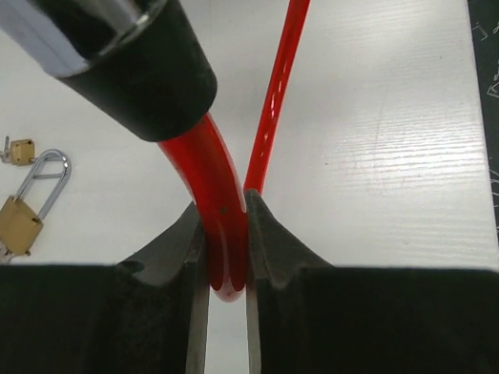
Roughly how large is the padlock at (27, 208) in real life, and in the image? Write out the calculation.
True span ≈ 12.6 cm
Endpoints: (5, 246), (61, 152)
Span in pixels = sqrt((61 - 5)^2 + (246 - 152)^2) = 109 px
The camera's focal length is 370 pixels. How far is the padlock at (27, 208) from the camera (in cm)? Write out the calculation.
Depth = focal length * true span / span in pixels = 370 * 12.6 / 109 = 42.8 cm
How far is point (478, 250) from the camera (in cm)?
29.2
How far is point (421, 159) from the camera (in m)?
0.313
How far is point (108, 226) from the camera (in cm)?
40.1
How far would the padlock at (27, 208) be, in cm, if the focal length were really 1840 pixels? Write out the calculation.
Depth = focal length * true span / span in pixels = 1840 * 12.6 / 109 = 212.7 cm
